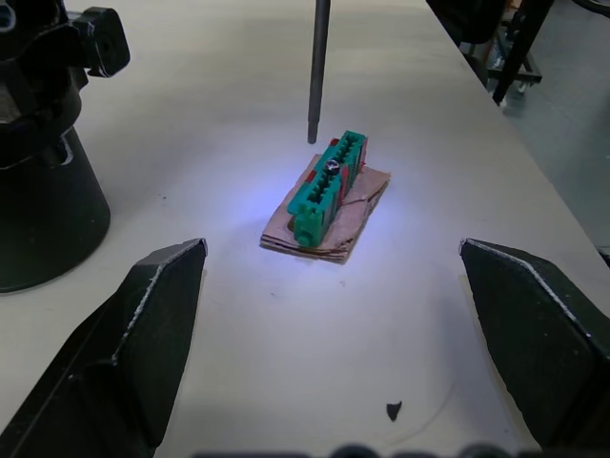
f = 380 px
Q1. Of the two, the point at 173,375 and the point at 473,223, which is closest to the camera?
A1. point at 173,375

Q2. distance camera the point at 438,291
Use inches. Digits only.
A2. 4.1

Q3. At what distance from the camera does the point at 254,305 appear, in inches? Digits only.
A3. 3.9

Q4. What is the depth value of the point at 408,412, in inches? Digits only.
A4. 3.2

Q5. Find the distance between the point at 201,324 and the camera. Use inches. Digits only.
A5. 3.7

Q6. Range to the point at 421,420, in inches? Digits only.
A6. 3.2

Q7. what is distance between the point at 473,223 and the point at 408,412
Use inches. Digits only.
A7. 2.7

